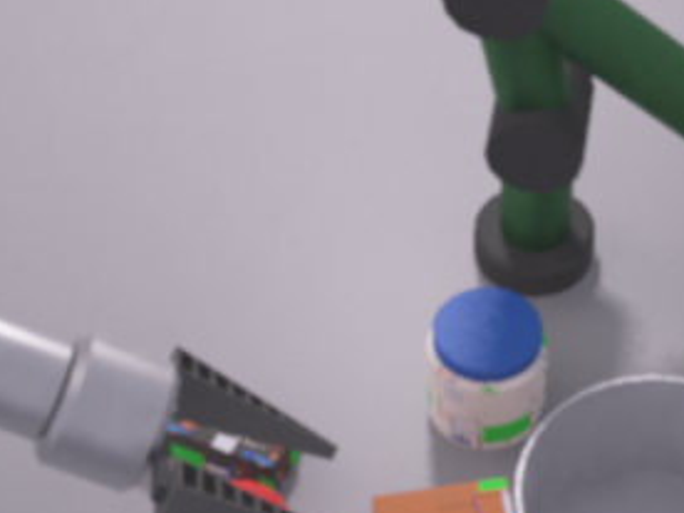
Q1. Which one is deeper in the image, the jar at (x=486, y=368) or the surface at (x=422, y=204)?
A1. surface at (x=422, y=204)

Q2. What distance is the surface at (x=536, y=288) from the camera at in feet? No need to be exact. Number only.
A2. 5

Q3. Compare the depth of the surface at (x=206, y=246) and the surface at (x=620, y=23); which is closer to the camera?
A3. surface at (x=620, y=23)

